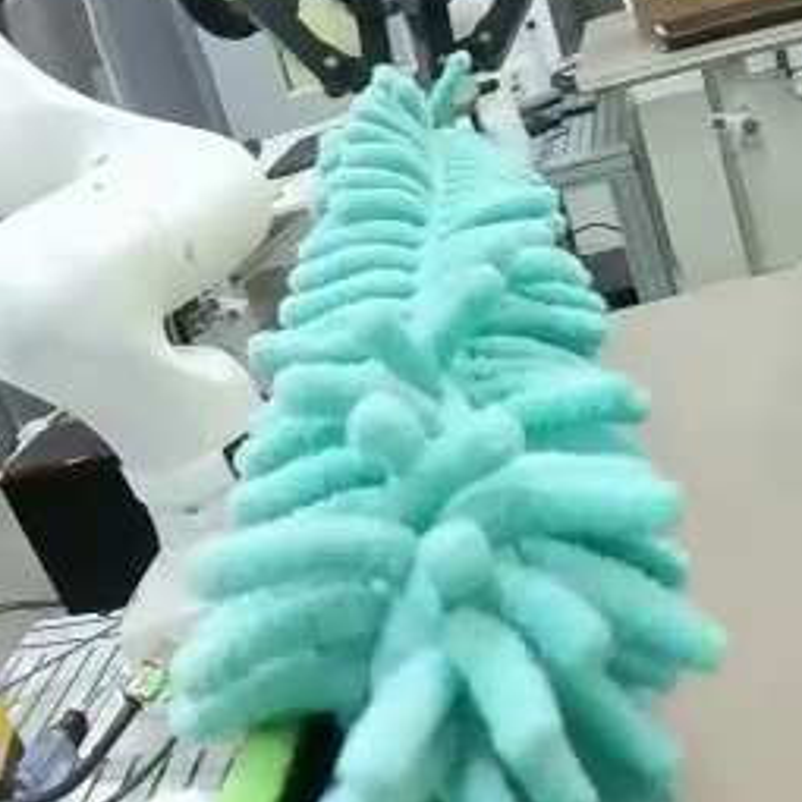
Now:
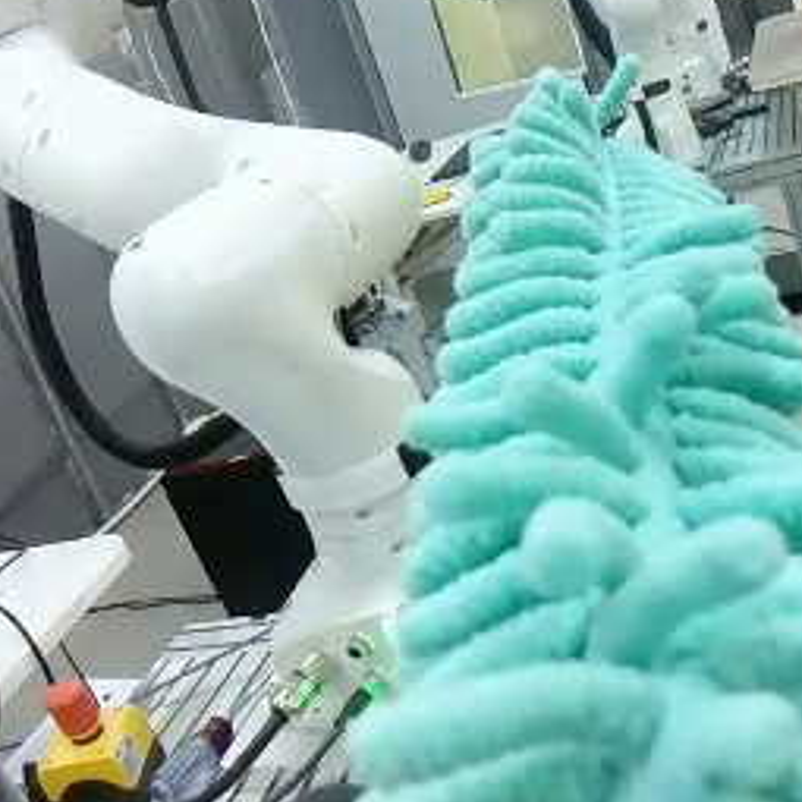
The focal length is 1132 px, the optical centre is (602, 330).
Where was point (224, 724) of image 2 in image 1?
[79, 716]
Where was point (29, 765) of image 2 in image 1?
out of view
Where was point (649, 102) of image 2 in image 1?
[479, 100]
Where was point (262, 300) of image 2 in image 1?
[108, 299]
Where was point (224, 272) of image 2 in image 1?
[72, 272]
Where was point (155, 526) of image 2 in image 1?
out of view
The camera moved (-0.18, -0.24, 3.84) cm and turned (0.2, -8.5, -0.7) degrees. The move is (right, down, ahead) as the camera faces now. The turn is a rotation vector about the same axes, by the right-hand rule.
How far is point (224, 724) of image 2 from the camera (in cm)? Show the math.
Match in image 1: (79, 716)
Lens distortion: too large to triangulate
Depth ≈ 81.9 cm
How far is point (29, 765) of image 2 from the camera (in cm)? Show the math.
Match in image 1: out of view, so can't triangulate
Depth ≈ 78.4 cm
